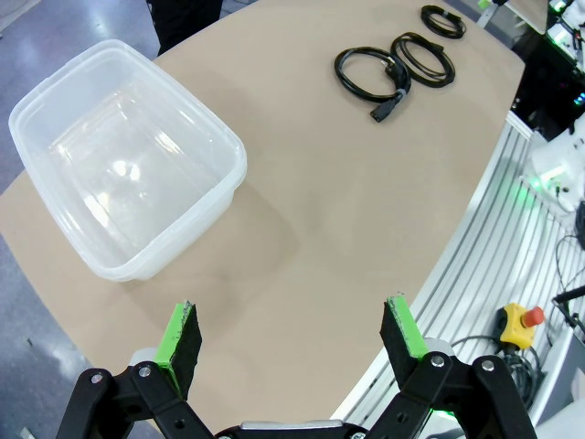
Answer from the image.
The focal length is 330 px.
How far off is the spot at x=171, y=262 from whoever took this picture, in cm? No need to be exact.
41 centimetres
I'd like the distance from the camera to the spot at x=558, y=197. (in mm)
698 millimetres
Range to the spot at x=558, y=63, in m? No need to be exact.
0.79 metres
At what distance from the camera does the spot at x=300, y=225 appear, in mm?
452 millimetres
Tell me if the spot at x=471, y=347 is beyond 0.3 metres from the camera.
yes
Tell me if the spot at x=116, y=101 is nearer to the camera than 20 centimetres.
no
